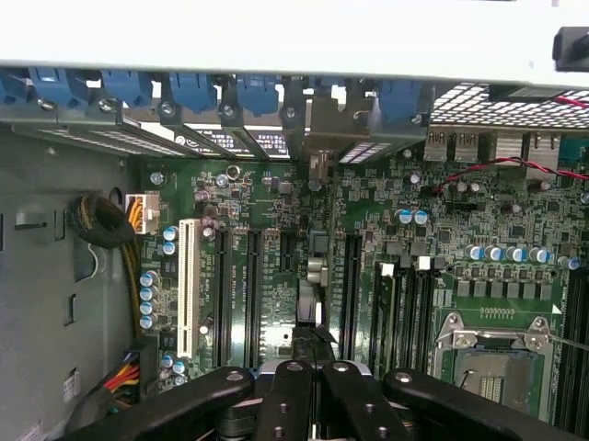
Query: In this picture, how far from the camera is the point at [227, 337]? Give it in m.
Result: 0.233 metres
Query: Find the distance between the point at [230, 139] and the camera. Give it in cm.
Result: 15.2 centimetres
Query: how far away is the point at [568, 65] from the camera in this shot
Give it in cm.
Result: 7.6 centimetres
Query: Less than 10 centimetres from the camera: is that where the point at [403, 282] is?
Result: no
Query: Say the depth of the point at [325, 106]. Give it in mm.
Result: 113 millimetres
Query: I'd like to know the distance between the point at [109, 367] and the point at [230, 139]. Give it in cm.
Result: 15.8 centimetres
